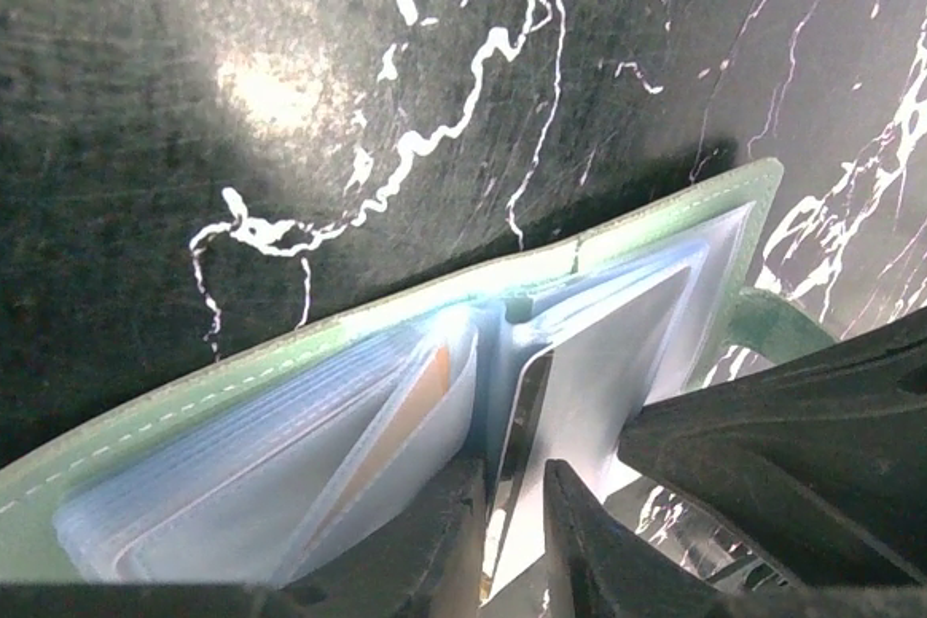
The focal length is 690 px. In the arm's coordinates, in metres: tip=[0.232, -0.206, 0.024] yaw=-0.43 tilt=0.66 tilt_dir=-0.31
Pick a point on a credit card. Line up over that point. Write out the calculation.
Credit card: at (515, 421)
Going straight down, the gripper lands at: (510, 470)
Gap right in the picture ≈ -0.002 m
Gap up in the picture ≈ 0.021 m
Picture right, in the arm's axes = (cos(yaw), sin(yaw)) = (cos(-0.43), sin(-0.43)) = (0.909, -0.417)
Picture up, in the arm's axes = (-sin(yaw), cos(yaw)) = (0.417, 0.909)
Move = gap right × picture right + gap up × picture up = -0.002 × (0.909, -0.417) + 0.021 × (0.417, 0.909) = (0.007, 0.020) m
Goal = tip + move = (0.232, -0.206) + (0.007, 0.020) = (0.239, -0.186) m
Distance to move = √(0.007² + 0.020²) = 0.021 m
Lined up already (within 0.02 m)? 0.021 ≥ 0.02, so no
